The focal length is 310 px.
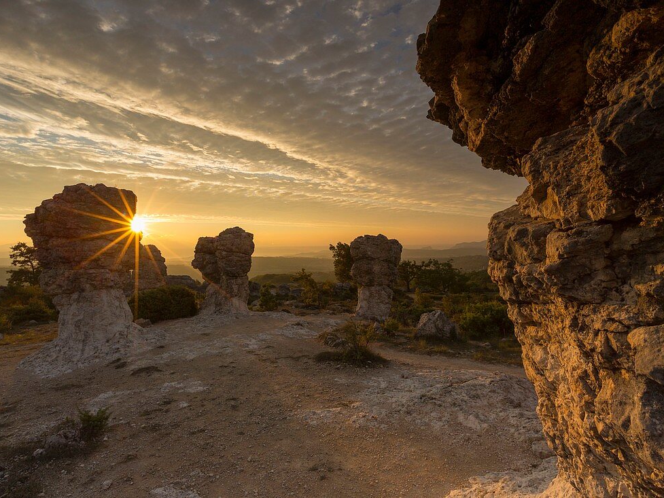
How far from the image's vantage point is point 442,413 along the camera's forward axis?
11.3 m

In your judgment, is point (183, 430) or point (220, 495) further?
point (183, 430)

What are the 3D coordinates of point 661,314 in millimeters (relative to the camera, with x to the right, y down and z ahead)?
(3612, 721, 3623)

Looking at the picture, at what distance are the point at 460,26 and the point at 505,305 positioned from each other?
1047 inches

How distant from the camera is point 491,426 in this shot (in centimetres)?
1058

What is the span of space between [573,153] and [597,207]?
0.95m

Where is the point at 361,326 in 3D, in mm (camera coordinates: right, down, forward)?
(2297, 6213, 24988)

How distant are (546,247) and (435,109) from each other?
4332 millimetres

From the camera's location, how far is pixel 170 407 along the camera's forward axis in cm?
1187

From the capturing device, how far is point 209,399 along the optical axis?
12.6 m

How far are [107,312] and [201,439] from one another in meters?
14.2

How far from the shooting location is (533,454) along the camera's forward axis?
29.9ft

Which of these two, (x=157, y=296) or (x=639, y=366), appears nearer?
(x=639, y=366)

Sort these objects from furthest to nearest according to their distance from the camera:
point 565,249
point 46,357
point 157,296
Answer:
1. point 157,296
2. point 46,357
3. point 565,249

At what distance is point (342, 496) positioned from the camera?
7652 millimetres

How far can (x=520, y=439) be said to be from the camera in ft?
32.3

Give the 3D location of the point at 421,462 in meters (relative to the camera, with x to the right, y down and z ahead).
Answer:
(2.49, 6.06, 8.96)

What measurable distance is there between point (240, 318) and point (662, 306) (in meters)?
28.8

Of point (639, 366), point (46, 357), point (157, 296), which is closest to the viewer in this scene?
point (639, 366)

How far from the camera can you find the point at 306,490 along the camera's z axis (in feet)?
25.6

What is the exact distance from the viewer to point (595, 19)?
14.0 ft

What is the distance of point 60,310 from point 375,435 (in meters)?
20.5
